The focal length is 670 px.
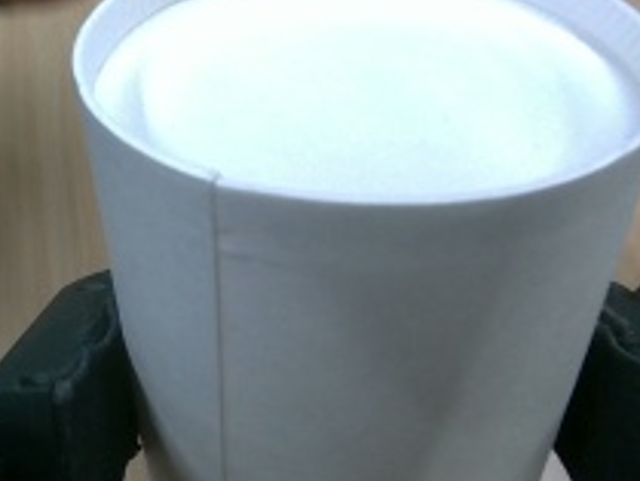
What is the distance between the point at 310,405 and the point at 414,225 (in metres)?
0.020

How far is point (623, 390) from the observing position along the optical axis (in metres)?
0.075

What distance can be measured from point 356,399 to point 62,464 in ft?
0.101

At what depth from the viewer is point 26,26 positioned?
40.3cm

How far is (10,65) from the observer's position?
0.375 m

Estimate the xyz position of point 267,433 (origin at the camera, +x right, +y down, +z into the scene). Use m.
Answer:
(-0.005, 0.018, 0.062)

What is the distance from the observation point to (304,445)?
0.061 m

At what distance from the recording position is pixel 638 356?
7.3 centimetres

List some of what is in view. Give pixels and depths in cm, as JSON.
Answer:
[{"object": "white cup", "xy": [356, 292], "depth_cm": 5.1}]

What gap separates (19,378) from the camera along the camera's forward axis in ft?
0.209

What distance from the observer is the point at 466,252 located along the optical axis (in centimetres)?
5.0

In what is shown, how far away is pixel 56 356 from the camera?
6.8 cm

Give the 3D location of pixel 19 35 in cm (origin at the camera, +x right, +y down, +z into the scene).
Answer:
(-18.1, -12.3, 39.7)
